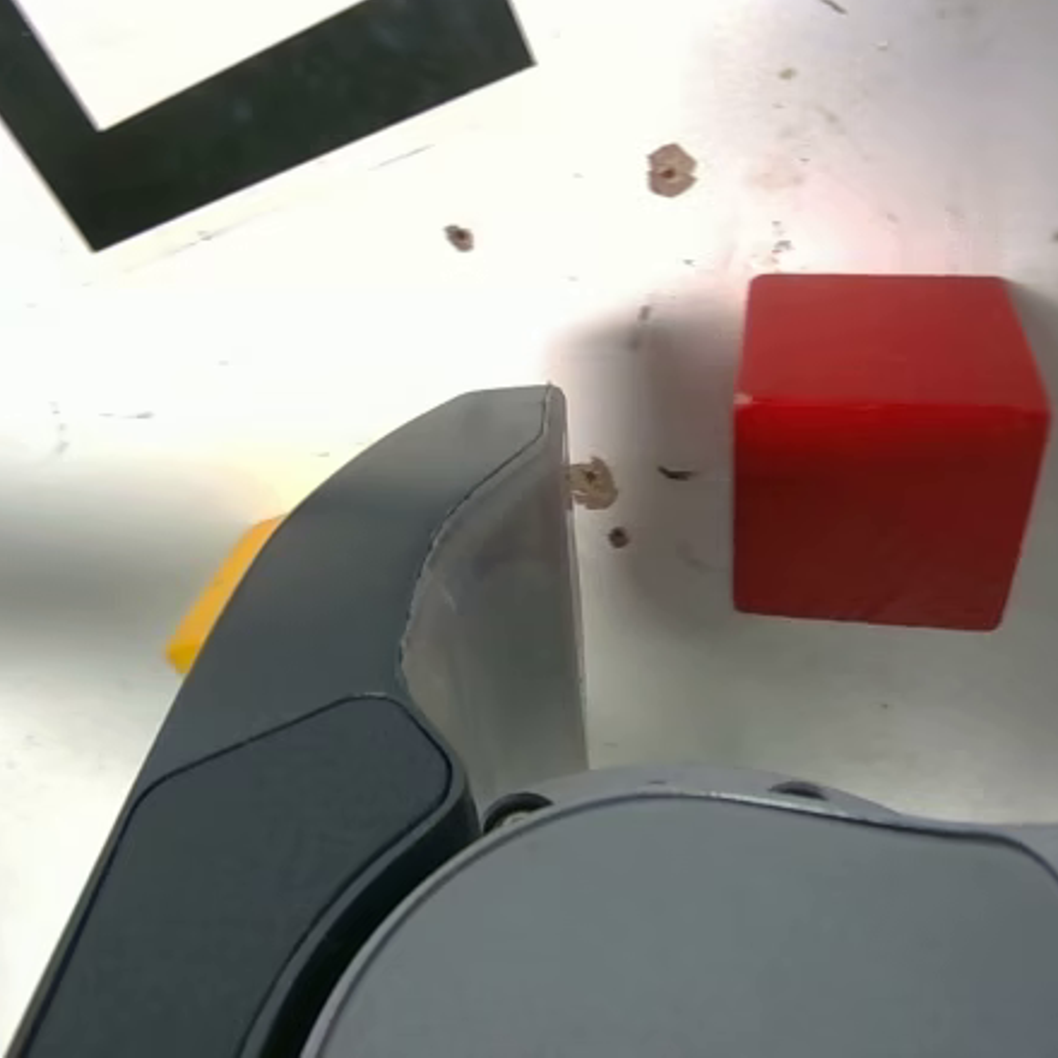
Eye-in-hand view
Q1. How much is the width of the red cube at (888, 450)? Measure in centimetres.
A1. 4

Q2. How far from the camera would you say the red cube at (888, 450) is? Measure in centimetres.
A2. 12

